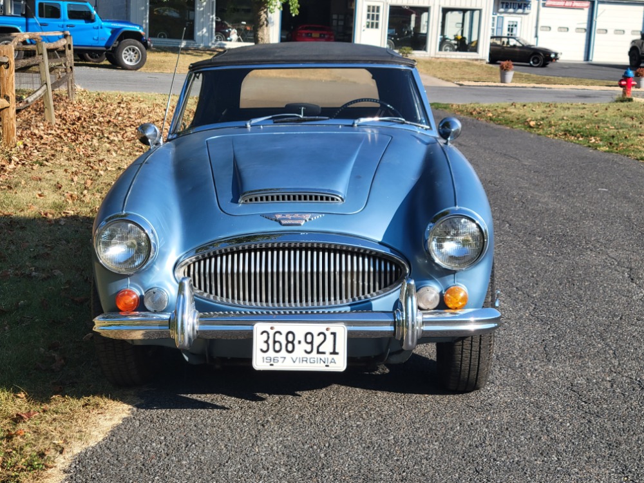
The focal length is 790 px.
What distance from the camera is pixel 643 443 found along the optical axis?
3.20 metres

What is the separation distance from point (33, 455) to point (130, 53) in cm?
2001

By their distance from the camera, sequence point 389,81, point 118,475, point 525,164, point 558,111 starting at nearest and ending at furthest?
point 118,475
point 389,81
point 525,164
point 558,111

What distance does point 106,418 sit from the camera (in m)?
3.42

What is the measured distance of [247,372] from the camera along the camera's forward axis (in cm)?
396

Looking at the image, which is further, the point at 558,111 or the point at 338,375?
the point at 558,111

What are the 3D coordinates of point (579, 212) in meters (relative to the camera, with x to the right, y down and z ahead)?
(2.42, -0.27, 7.42)

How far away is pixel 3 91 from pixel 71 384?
6.87 m

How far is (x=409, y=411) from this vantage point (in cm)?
351

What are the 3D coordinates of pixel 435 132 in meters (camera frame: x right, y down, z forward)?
(0.65, -0.62, 4.54)

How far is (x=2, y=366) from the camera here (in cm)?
392

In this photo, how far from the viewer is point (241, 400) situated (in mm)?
3629

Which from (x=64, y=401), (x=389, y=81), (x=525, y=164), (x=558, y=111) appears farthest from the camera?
(x=558, y=111)

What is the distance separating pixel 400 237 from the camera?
3303 millimetres

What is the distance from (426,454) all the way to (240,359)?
2.95 feet

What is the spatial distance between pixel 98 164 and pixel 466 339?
6642 mm

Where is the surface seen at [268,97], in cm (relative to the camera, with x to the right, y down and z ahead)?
(-34, -90, 497)

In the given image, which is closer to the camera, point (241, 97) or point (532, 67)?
point (241, 97)

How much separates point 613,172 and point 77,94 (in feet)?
31.1

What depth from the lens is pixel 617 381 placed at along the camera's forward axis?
379 centimetres

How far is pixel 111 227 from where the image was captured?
3303 mm

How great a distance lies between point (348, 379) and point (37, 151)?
23.0 ft

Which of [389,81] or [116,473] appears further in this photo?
[389,81]
